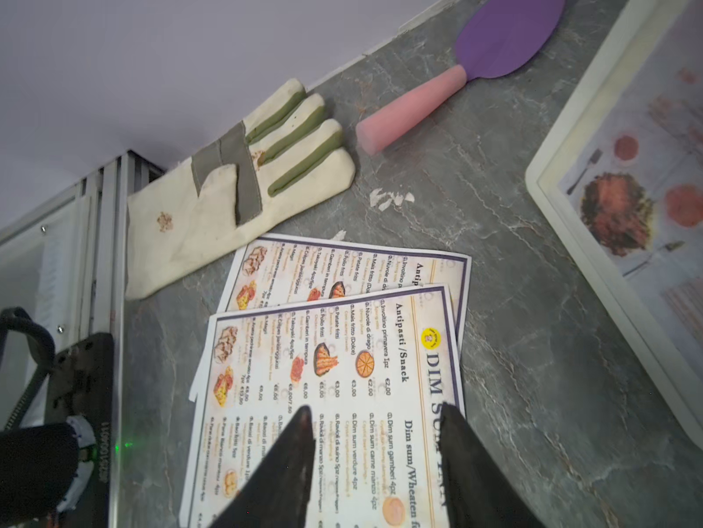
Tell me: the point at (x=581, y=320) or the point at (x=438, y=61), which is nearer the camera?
The point at (x=581, y=320).
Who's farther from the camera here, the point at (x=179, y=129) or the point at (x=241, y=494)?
The point at (x=179, y=129).
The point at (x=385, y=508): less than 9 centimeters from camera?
Nope.
